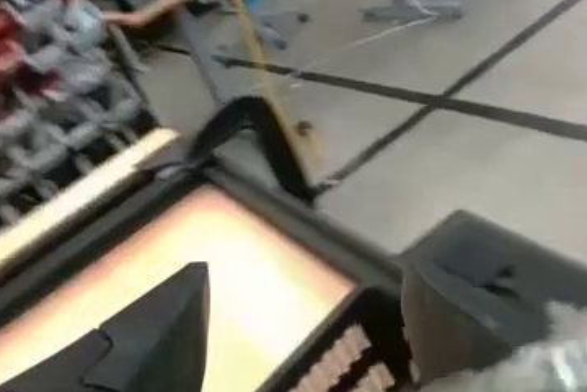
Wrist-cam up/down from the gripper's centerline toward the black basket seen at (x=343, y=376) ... down
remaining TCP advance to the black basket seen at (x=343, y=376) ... 8 centimetres
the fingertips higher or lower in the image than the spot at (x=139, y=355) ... higher
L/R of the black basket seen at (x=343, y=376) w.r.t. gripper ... right
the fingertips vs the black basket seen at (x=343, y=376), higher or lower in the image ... higher
